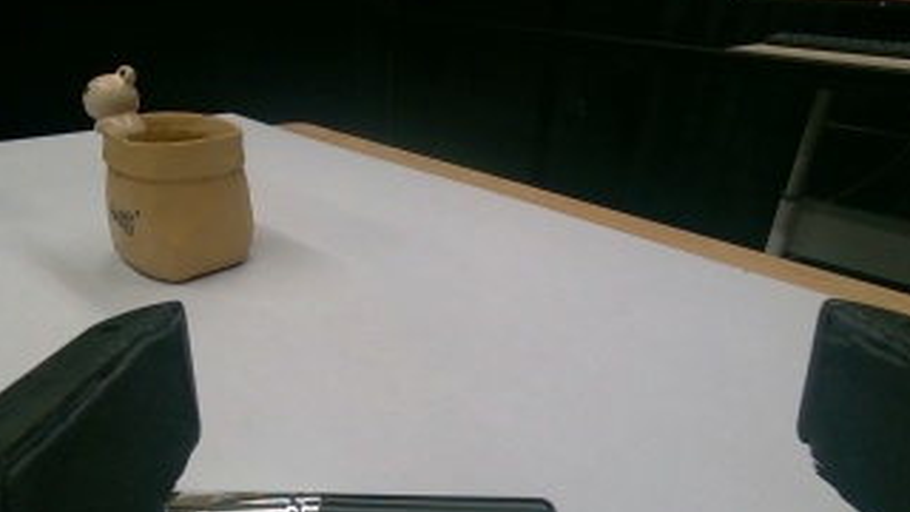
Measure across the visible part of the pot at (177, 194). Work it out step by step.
Actual size ≈ 7.2 cm
Edge pixels: (105, 183), (242, 154)
Size in pixels = √((242 - 105)² + (183 - 154)²) = 140 px
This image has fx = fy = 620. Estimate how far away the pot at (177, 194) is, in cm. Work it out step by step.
Depth = focal length × actual size / size in pixels = 620 × 7.2 / 140 = 31.9 cm
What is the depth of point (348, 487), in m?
0.212
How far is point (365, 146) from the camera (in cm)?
72.4
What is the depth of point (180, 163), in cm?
31.1
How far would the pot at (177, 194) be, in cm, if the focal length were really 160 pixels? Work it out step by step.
Depth = focal length × actual size / size in pixels = 160 × 7.2 / 140 = 8.2 cm
